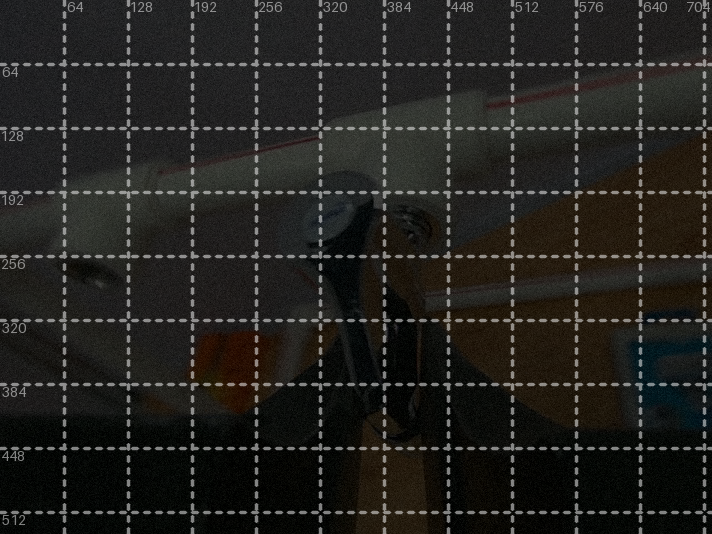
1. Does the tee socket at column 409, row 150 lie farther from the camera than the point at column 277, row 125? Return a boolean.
false
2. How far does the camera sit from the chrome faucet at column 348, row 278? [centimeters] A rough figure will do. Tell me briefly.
11 centimetres, roughly.
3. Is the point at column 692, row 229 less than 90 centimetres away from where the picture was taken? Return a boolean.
true
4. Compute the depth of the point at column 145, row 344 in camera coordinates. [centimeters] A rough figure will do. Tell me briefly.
I'd estimate 71 centimetres.
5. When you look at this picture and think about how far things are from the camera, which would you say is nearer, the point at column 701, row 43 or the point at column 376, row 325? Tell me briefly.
It's the point at column 376, row 325.
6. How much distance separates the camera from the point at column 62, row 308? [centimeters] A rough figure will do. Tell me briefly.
The point at column 62, row 308 sits about 34 centimetres away.
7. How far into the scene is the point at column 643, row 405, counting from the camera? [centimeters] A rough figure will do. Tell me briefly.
Looks like 41 centimetres.
